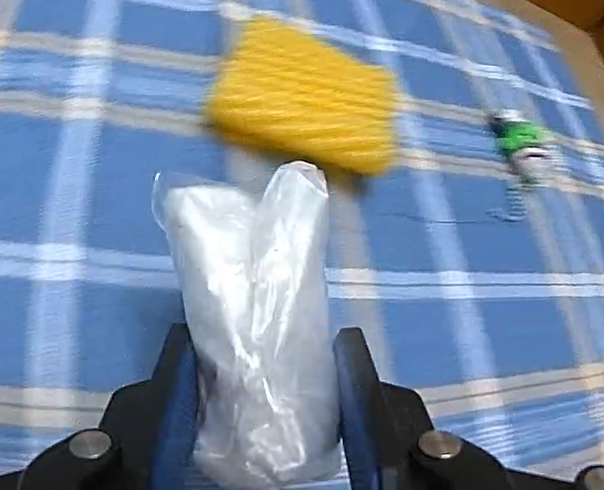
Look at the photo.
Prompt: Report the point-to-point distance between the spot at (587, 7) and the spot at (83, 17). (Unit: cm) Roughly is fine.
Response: Best guess: 237 centimetres.

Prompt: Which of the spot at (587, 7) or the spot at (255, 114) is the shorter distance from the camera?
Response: The spot at (255, 114) is closer to the camera.

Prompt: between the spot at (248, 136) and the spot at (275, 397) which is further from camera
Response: Farther: the spot at (248, 136)

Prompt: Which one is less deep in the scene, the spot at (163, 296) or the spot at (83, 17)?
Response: The spot at (163, 296).

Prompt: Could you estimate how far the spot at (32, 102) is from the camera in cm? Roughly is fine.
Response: About 19 centimetres.

